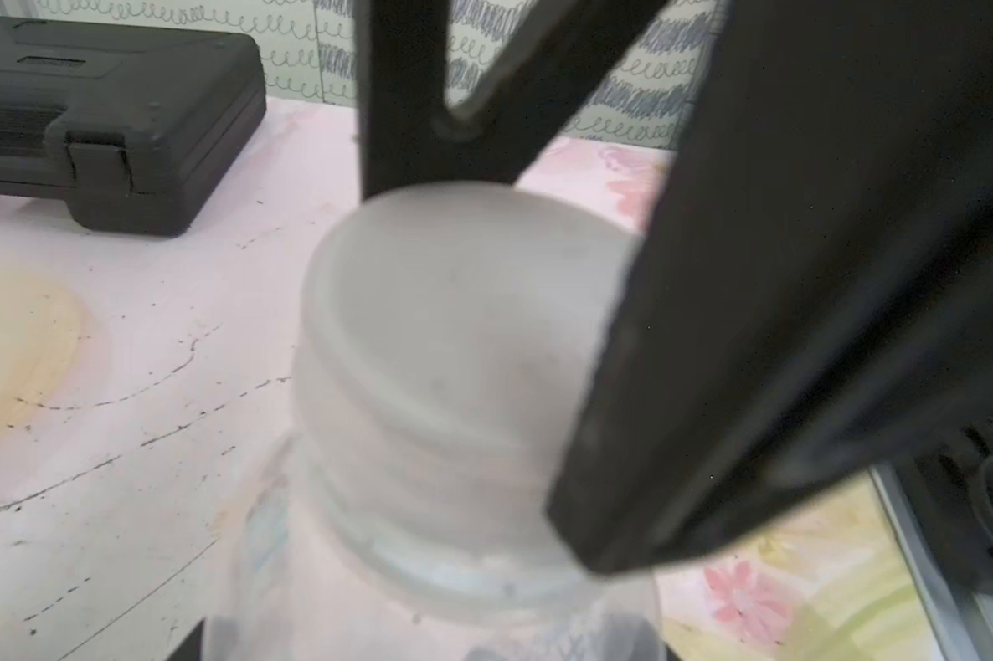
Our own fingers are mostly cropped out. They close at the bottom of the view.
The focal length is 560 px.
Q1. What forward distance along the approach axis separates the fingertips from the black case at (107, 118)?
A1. 27.7 cm

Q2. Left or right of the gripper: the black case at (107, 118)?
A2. left

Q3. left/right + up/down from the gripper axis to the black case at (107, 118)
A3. left by 17.8 cm, then up by 4.1 cm

